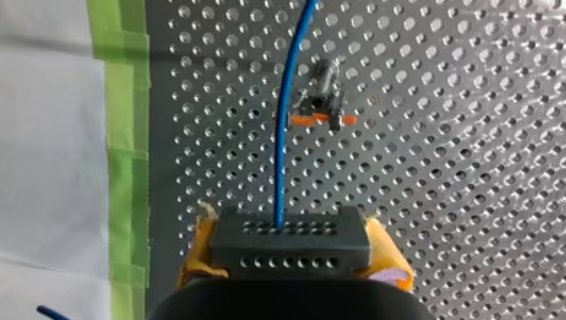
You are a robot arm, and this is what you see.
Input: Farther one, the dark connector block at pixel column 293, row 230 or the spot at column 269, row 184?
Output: The spot at column 269, row 184.
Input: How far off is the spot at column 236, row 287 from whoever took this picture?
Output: Roughly 8.1 centimeters.
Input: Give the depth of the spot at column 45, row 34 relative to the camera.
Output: The camera is 38.6 centimeters from the spot at column 45, row 34.
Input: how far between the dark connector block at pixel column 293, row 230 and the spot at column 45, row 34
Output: Straight line: 36.4 centimeters.
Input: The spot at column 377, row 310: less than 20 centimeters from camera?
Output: Yep.
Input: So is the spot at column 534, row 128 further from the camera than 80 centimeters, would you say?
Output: Nope.
